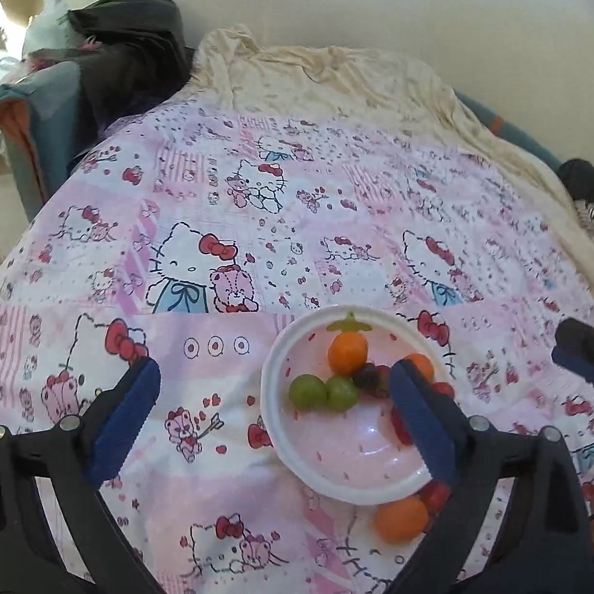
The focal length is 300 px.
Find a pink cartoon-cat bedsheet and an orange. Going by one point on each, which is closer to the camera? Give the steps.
Pink cartoon-cat bedsheet: at (203, 226), depth ≈ 35.2 cm
Orange: at (348, 352), depth ≈ 25.2 cm
Comparison: 25.2 < 35.2
Closer to the camera: orange
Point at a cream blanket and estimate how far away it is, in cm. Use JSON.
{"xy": [372, 87], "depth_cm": 104.2}
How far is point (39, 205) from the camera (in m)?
0.331
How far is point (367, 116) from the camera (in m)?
0.883
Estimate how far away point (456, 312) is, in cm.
32.6
